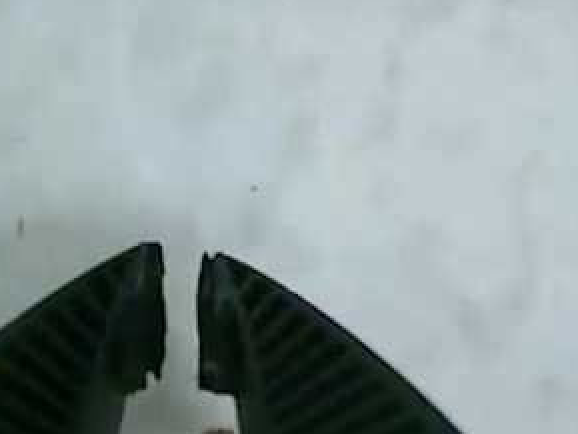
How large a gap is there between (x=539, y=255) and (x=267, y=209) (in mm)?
45

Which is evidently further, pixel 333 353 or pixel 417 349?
pixel 417 349

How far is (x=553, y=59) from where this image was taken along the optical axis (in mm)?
153

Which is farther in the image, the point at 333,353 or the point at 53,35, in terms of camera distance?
the point at 53,35

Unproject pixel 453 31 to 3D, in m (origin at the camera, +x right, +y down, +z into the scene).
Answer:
(0.027, -0.031, 0.152)

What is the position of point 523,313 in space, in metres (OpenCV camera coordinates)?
(0.038, 0.015, 0.152)

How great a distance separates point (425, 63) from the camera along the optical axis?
15.1 cm

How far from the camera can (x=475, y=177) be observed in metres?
0.152

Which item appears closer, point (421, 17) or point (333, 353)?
point (333, 353)

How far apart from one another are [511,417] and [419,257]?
0.029 metres

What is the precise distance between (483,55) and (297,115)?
0.032 metres

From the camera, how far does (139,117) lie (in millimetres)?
148

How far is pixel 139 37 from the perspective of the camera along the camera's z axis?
148 millimetres

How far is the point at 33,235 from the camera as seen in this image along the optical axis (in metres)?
0.146

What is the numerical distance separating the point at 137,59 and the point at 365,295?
5.4 centimetres

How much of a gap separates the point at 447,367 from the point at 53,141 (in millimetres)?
74

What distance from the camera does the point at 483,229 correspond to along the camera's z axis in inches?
5.98

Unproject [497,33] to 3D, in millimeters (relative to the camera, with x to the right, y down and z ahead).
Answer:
(35, -31, 152)

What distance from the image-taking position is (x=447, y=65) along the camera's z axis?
0.497ft

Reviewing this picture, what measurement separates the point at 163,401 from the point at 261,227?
3.2cm

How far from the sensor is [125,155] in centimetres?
14.7
